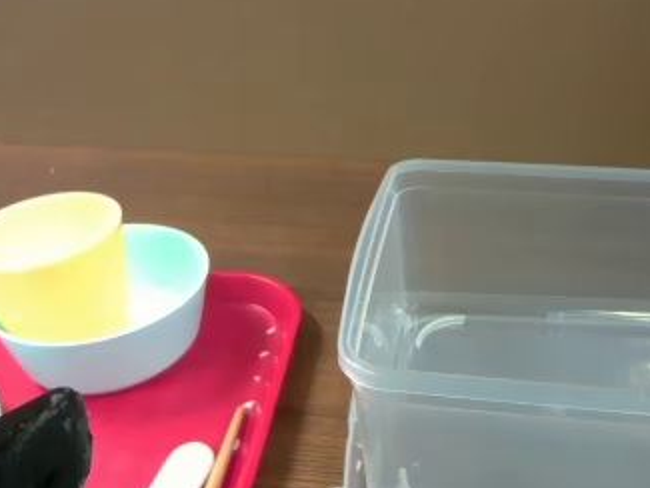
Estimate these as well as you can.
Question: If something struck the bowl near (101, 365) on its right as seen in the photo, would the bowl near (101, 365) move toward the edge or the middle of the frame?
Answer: the edge

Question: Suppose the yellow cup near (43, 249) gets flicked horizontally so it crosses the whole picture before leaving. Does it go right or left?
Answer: right

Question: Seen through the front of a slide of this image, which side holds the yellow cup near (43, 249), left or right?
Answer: left

